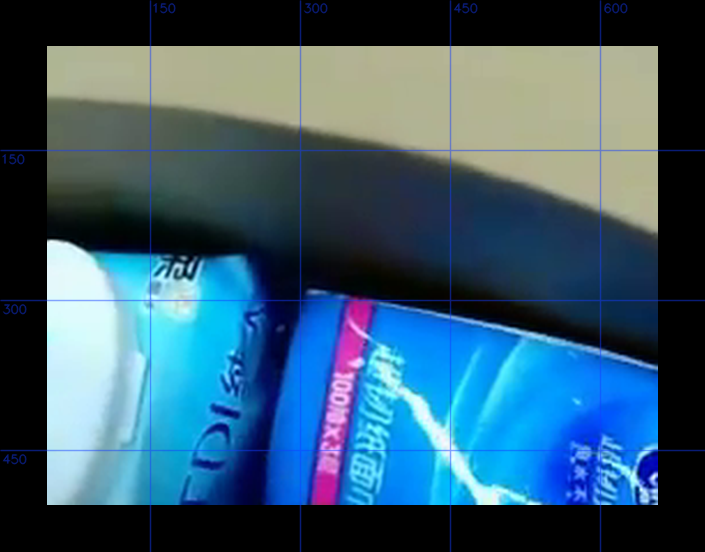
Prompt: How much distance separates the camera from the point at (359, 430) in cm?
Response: 7.1

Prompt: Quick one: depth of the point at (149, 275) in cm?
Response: 8.3

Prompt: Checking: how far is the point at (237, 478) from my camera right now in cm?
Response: 8.6

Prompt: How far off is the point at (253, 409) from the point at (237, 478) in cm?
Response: 1.4

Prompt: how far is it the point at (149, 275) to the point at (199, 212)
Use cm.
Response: 1.4

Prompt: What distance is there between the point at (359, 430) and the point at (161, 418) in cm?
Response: 3.4

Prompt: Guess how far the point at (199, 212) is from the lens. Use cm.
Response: 8.3

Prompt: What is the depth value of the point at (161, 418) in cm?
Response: 7.5

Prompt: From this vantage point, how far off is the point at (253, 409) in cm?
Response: 8.8

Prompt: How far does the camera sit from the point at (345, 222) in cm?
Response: 7.5

